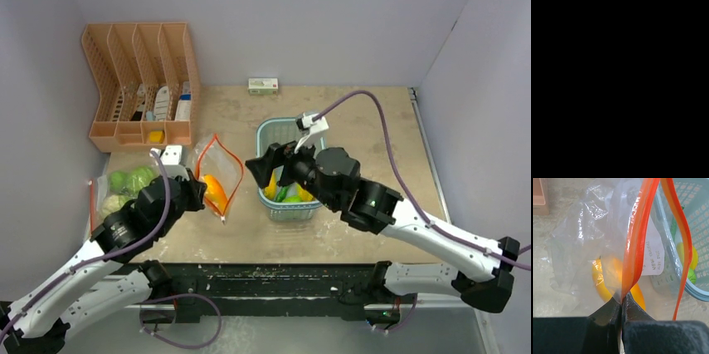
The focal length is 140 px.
From the viewpoint of this shot, is the spot at pixel column 538, row 230 under 200 millimetres away? Yes or no? Answer: No.
Find the real distance, not the image one, between the orange-red zipper strip at column 635, row 244 and the spot at pixel column 538, row 230. Answer in mm. Answer: Roughly 376 millimetres.
Could you tell me how far apart the spot at pixel column 707, row 216 and the spot at pixel column 583, row 292 really are? Answer in mm. Answer: Somewhere around 389 millimetres.
dist the spot at pixel column 662, row 304 to the spot at pixel column 571, row 302? Answer in mm. Answer: Just about 242 millimetres.
